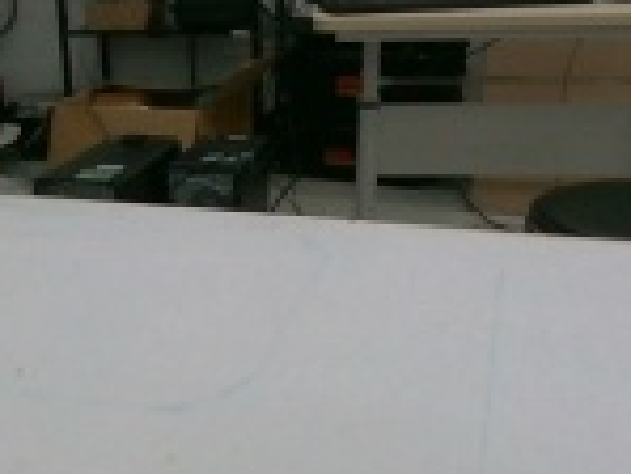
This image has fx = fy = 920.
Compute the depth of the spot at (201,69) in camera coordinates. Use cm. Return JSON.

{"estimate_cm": 331}

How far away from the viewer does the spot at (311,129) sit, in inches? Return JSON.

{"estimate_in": 119}

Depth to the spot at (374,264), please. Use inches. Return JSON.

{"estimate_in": 15}

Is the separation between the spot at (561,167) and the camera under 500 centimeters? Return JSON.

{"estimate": true}

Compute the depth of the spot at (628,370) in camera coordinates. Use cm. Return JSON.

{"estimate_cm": 30}

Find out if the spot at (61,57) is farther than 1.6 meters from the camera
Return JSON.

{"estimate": true}

